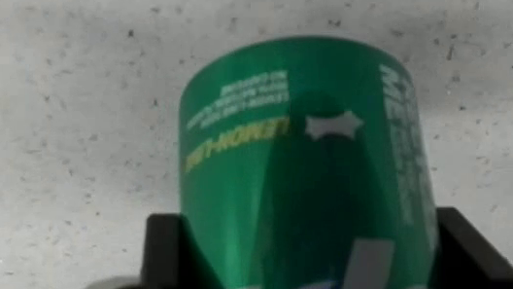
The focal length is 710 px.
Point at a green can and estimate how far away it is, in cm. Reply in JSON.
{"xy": [309, 216], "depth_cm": 13.5}
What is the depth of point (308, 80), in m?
0.148
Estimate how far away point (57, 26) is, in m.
0.205
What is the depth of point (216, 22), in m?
0.208
